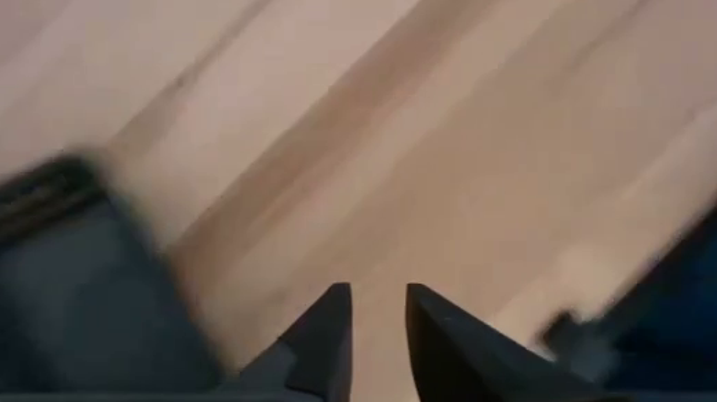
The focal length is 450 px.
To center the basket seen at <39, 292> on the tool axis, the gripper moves 14 centimeters to the left and 4 centimeters down.
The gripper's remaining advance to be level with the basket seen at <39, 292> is 7 centimeters.
